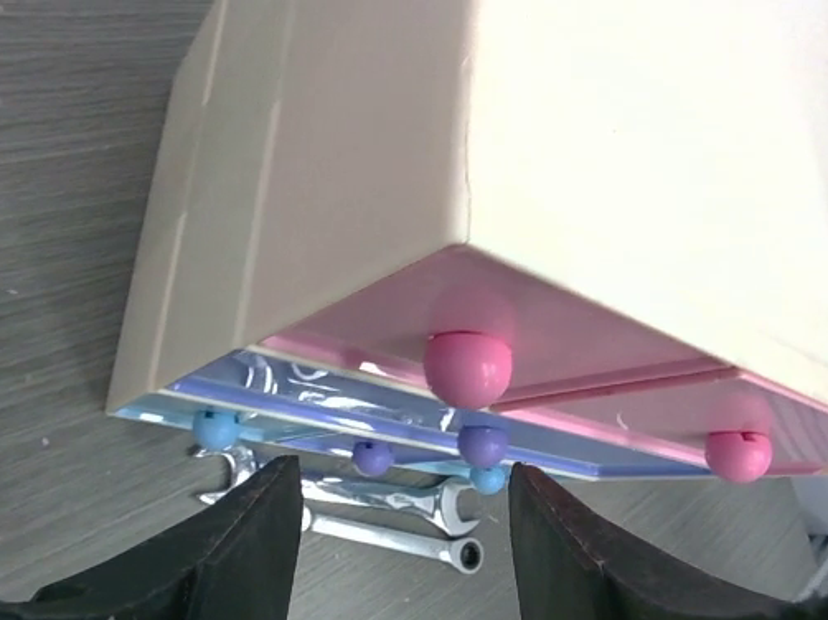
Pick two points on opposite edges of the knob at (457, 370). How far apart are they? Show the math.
Physical size ≈ 1.7 cm
Edge pixels: (424, 370), (510, 370)
Size in the image = 510 - 424 = 86 px
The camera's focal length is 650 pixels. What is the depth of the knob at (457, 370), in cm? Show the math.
Depth = focal length × physical size / size in the image = 650 × 1.7 / 86 = 12.8 cm
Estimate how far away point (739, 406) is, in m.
0.158
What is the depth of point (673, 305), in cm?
11.4
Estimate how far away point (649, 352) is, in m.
0.123
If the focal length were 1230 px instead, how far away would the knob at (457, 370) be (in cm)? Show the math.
Depth = focal length × physical size / size in the image = 1230 × 1.7 / 86 = 24.3 cm
